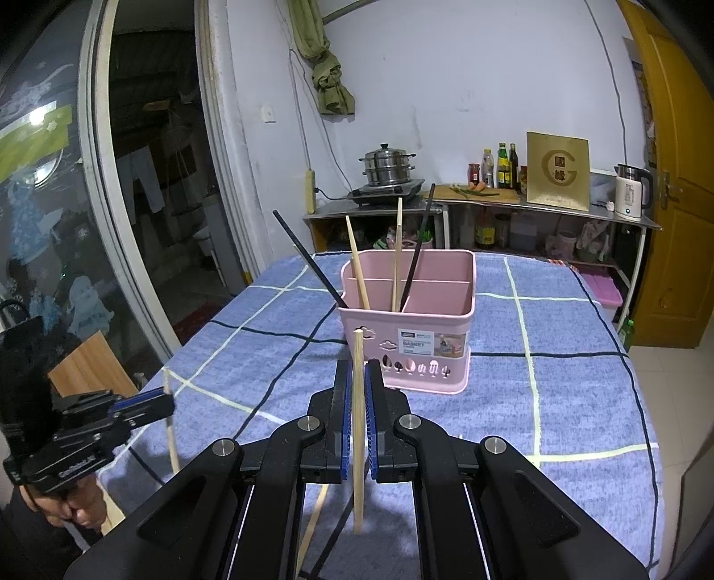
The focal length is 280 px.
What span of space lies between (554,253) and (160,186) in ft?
11.283

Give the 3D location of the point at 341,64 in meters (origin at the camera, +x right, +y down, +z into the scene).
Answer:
(-0.090, -1.525, 1.293)

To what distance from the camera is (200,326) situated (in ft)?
6.304

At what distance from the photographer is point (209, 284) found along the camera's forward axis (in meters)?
2.625

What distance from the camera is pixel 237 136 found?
1.027 m

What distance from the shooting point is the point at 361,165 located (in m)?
1.646

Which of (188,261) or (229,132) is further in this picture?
(188,261)

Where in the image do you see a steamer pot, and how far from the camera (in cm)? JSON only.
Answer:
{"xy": [387, 165], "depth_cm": 127.2}

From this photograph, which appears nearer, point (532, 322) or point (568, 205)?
point (532, 322)

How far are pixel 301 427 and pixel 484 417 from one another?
0.254 m

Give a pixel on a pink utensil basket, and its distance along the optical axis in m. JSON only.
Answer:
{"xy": [410, 329], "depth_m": 0.275}

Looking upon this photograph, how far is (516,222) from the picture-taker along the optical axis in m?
1.261

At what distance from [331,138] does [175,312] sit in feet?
6.765

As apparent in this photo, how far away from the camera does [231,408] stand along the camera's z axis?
32.4 cm

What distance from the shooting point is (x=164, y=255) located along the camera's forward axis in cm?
280.6

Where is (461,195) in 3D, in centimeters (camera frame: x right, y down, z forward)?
(47.3, -46.4, 110.0)

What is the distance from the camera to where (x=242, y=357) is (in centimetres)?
42.0

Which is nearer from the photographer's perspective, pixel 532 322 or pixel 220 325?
pixel 532 322

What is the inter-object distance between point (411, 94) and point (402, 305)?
1.568m
